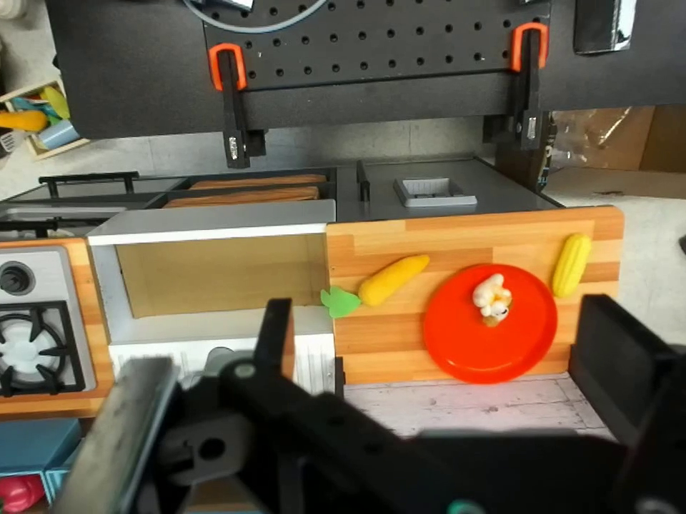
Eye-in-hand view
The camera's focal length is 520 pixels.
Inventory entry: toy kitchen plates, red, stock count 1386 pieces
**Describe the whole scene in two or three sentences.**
A camera looks down on a toy kitchen with wooden countertops, a stove burner on the left and a red plate on the right. Yellow toy vegetables lie on the counter near the plate, which holds a small white toy. Dark gripper parts fill much of the bottom, and a black perforated board is at the top.

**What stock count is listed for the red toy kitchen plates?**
The listed stock count is 1386 pieces.

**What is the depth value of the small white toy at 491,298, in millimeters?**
677 millimetres

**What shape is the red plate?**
Round

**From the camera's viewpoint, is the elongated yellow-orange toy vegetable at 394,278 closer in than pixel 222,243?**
Yes

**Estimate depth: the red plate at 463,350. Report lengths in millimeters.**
752 millimetres

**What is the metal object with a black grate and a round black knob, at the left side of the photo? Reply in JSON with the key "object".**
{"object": "toy stove burner"}

